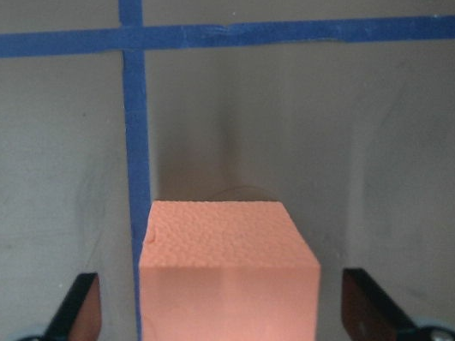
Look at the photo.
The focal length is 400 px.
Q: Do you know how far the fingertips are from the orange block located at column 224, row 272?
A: 3.7 centimetres
